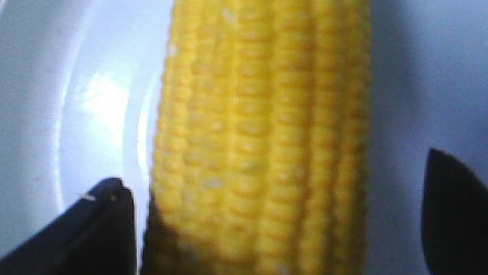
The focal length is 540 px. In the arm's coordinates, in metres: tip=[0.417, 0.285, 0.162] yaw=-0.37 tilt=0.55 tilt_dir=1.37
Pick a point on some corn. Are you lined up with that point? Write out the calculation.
Corn: pixel (254, 251)
Where the gripper would land: (285, 213)
Offset right in the image ≈ -0.005 m
Offset up in the image ≈ -0.006 m
Image right, in the arm's axes = (cos(yaw), sin(yaw)) = (cos(-0.37), sin(-0.37)) = (0.932, -0.362)
Image up, in the arm's axes = (-sin(yaw), cos(yaw)) = (0.362, 0.932)
Move = offset right * image right + offset up * image up = -0.005 * (0.932, -0.362) + (-0.006) * (0.362, 0.932) = (-0.007, -0.004) m
New position = tip + move = (0.417, 0.285) + (-0.007, -0.004) = (0.410, 0.281) m
Distance to move = sqrt((-0.007)^2 + (-0.004)^2) = 0.008 m
Lined up (within 0.02 m)? 0.008 < 0.02, so yes
